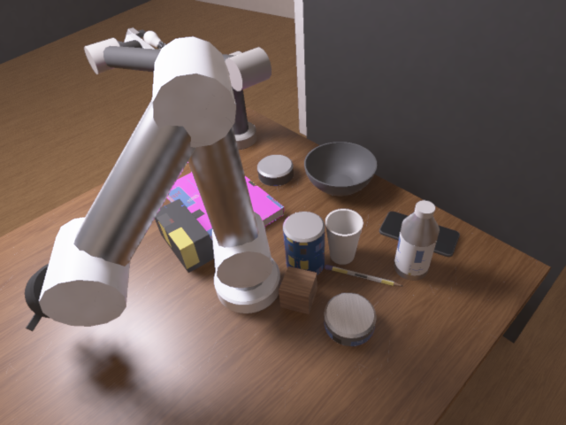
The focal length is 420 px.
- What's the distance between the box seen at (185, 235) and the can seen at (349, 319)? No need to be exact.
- The vector from the box seen at (185, 235) to the can seen at (349, 319) has a length of 34 cm.
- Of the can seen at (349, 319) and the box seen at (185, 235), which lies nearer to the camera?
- Of the can seen at (349, 319) and the box seen at (185, 235), nearest the camera position is the can.
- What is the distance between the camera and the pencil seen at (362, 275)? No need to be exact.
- The depth at the pencil seen at (362, 275) is 77 cm.
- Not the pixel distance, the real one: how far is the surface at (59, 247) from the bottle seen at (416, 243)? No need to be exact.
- Measured point to point, the surface at (59, 247) and the bottle seen at (416, 243) are 53 cm apart.
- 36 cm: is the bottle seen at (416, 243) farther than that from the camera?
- yes
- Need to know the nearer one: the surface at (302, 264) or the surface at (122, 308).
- Out of the surface at (302, 264) and the surface at (122, 308), closest to the camera is the surface at (122, 308).
